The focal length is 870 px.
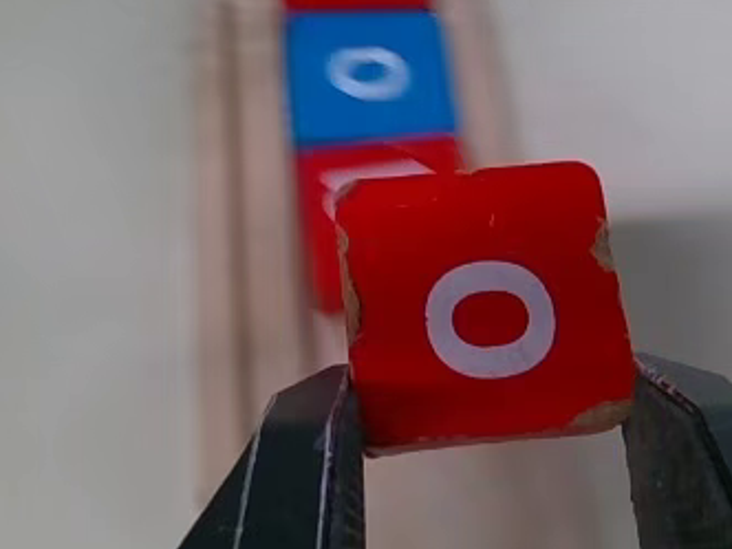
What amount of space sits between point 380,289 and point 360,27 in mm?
98

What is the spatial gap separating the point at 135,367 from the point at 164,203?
0.111 ft

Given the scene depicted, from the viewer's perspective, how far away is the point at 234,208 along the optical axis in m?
0.170

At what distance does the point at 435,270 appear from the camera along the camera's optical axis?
0.099 m

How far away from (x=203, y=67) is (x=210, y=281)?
5.1 cm

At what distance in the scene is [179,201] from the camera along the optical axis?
0.561 ft

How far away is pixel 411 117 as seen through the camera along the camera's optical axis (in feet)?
0.562

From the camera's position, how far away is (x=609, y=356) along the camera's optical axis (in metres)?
0.094

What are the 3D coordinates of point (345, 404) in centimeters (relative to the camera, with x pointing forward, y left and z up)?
(8.8, 0.2, -1.3)

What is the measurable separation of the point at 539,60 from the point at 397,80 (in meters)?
0.031

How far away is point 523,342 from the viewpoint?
0.096 meters

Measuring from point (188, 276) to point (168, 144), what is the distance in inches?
1.20

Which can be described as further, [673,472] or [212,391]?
[212,391]

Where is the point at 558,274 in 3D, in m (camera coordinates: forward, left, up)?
(0.098, -0.022, 0.000)

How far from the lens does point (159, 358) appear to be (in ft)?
0.511

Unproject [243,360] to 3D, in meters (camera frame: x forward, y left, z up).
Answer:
(0.155, 0.022, -0.015)

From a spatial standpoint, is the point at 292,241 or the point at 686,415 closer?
the point at 686,415

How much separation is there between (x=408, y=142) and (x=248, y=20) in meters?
0.050

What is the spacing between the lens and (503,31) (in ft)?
0.608

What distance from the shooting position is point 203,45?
7.45 inches

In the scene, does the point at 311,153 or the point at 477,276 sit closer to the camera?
the point at 477,276
